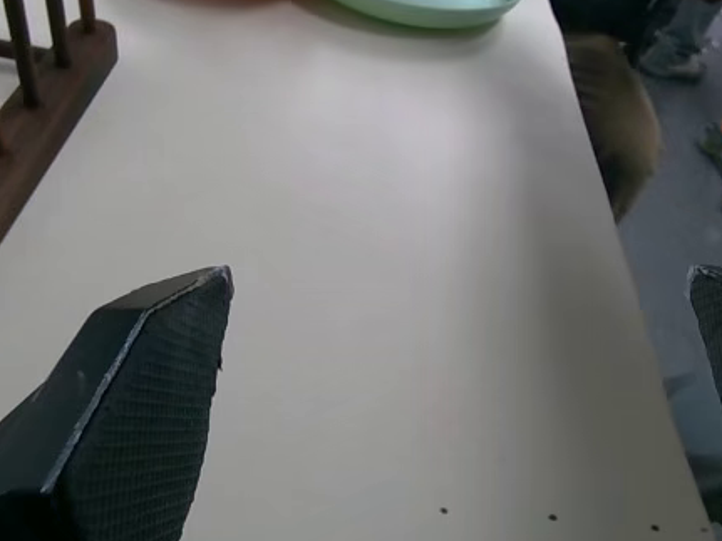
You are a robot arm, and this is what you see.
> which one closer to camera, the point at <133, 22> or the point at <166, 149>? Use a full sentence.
Between the point at <133, 22> and the point at <166, 149>, the one more in the foreground is the point at <166, 149>.
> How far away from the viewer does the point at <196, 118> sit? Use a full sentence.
The estimated depth of the point at <196, 118> from the camera is 34.9 centimeters.
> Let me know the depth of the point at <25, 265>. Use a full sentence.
The camera sees the point at <25, 265> at a depth of 26.4 centimeters.
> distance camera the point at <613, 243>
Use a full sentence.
The distance from the camera to the point at <613, 243> comes out to 33.1 centimeters.
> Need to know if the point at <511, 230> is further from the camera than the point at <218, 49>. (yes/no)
No
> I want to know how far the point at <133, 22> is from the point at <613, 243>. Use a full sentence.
Measured point to point, the point at <133, 22> and the point at <613, 243> are 31.3 centimeters apart.
